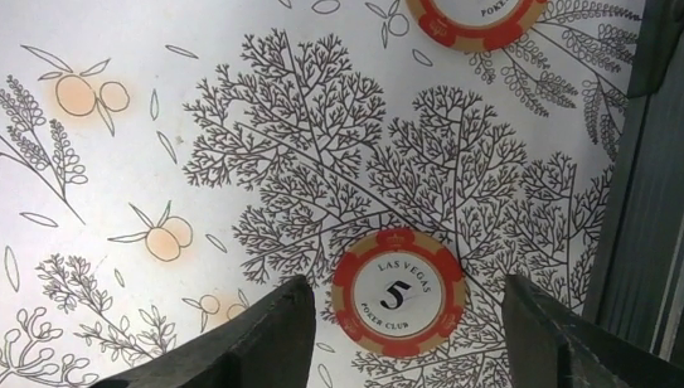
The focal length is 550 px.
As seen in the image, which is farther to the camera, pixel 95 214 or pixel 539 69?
pixel 95 214

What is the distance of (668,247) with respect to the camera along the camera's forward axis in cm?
10.5

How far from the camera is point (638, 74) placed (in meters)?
0.13

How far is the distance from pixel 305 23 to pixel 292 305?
0.252 ft

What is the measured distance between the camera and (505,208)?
0.504ft

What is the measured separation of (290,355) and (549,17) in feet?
0.36

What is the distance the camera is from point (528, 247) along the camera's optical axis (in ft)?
0.51

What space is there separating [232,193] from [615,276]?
107 millimetres

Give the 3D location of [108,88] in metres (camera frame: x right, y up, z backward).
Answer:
(-0.064, 0.029, -0.162)

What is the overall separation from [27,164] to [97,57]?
0.126 ft

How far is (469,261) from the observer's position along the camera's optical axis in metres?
0.16

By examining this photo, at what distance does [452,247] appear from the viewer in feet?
0.52

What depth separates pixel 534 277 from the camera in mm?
156

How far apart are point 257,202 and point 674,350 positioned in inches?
4.48

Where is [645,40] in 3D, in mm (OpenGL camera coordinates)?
(75, 38, -128)

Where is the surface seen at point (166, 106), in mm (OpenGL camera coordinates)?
(-48, 24, -161)

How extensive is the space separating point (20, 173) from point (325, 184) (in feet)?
0.29

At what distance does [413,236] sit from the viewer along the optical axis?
6.23 inches

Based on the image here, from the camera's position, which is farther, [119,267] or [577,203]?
[119,267]

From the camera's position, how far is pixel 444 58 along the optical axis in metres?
0.15
